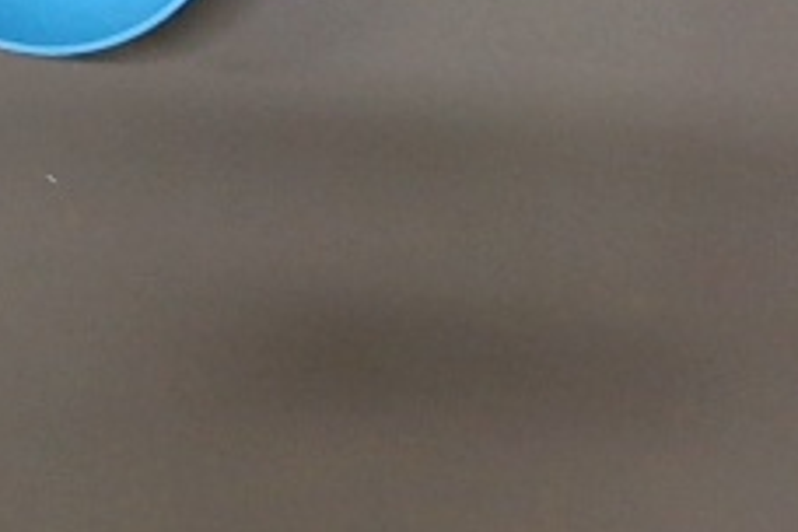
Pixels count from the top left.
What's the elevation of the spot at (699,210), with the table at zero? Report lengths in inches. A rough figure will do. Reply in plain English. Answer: The spot at (699,210) is 0 inches above the table.
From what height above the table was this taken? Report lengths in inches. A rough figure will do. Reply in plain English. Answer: The camera is 20 inches above the table.
